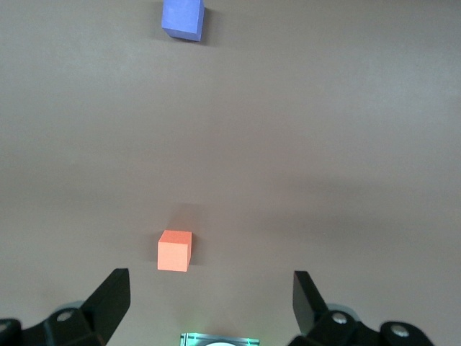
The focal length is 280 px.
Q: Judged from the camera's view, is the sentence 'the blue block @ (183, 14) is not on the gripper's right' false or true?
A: True
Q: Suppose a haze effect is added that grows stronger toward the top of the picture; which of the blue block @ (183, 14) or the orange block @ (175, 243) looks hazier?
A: The blue block
